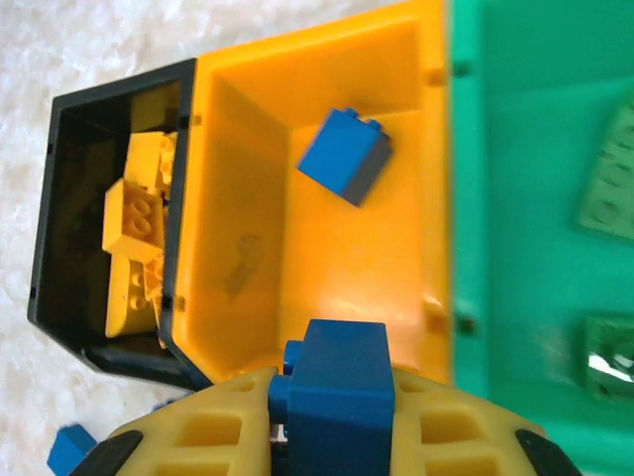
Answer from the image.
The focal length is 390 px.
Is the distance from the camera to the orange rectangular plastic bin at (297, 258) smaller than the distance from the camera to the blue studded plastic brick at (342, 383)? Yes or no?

no

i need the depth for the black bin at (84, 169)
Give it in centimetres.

Estimated at 25.4 cm.

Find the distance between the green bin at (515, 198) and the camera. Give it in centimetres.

That's 19.2 cm.

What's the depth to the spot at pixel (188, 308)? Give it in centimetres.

About 17.8 cm from the camera.

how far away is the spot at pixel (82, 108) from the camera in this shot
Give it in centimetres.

24.1 cm from the camera.

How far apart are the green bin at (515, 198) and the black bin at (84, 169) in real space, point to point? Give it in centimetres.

Best guess: 26.0 cm.

